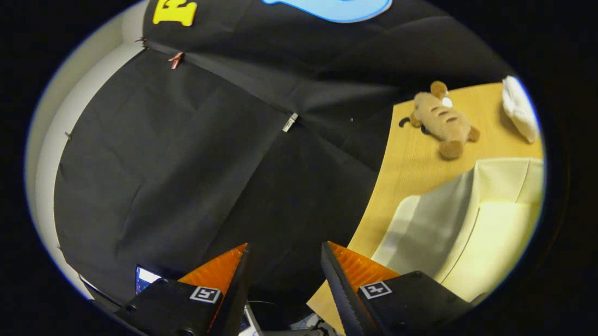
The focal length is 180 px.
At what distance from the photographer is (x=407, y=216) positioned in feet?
1.19

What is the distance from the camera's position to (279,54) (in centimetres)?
55.7

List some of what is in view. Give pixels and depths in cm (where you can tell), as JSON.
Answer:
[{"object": "pale storage box", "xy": [470, 219]}, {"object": "wooden table", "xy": [414, 157], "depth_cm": 42.9}, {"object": "plush toy", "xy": [443, 122]}]

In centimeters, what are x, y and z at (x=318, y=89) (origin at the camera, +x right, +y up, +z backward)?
(8.6, 38.7, -69.6)

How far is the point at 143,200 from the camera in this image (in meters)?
0.52

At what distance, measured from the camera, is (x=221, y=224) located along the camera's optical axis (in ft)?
2.09

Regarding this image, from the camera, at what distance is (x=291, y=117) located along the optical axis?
2.660 ft

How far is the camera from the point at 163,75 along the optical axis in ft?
1.95

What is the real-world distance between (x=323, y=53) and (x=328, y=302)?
0.89 m

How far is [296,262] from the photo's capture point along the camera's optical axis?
0.74 metres

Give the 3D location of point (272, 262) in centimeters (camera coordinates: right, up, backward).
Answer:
(-11.5, -49.4, -69.8)

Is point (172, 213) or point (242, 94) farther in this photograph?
point (242, 94)

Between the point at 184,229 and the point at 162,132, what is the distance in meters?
0.48

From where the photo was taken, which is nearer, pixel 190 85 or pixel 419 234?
pixel 419 234

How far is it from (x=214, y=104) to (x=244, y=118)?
0.16m

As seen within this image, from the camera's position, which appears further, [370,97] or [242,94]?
[242,94]

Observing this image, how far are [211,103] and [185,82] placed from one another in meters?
0.22

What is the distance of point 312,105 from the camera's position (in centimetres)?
76.2
